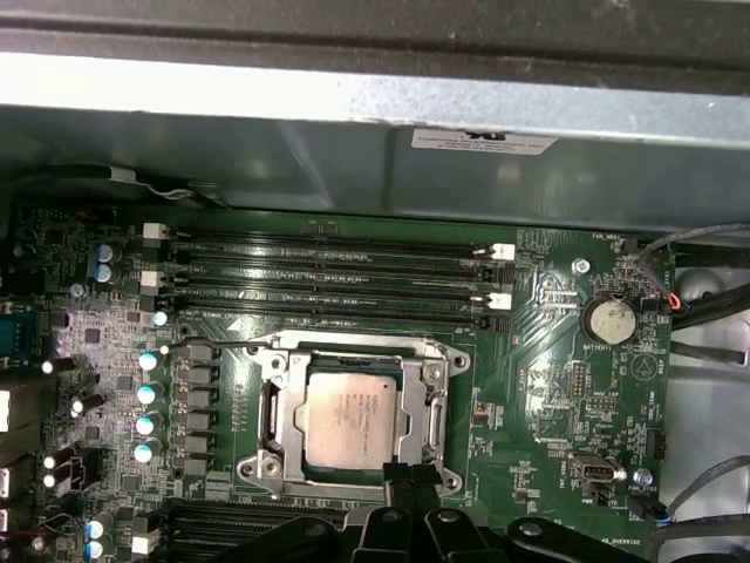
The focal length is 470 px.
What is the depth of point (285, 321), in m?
0.210
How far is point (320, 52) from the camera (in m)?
0.061
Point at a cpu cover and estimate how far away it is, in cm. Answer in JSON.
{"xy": [424, 411], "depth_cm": 20.4}
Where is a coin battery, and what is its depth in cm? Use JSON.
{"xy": [608, 318], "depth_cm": 20.4}
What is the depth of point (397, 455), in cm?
20.4
